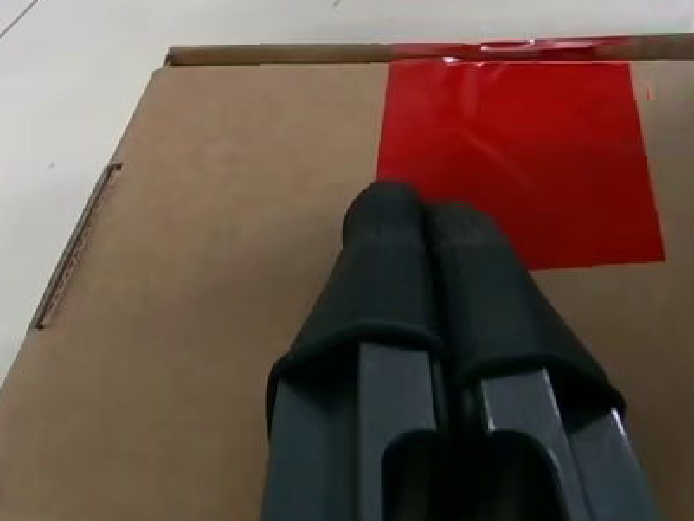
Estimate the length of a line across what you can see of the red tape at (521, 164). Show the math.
Actual span ≈ 4.5 cm
Edge pixels: (378, 163), (648, 166)
Span in pixels = √((648 - 378)² + (166 - 163)²) = 270 px
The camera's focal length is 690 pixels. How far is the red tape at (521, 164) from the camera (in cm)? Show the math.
Depth = focal length · actual span / span in pixels = 690 · 4.5 / 270 = 11.5 cm
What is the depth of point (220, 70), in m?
0.139
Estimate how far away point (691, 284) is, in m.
0.096
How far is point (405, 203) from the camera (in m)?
0.098
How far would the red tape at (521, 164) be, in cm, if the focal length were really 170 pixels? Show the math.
Depth = focal length · actual span / span in pixels = 170 · 4.5 / 270 = 2.8 cm
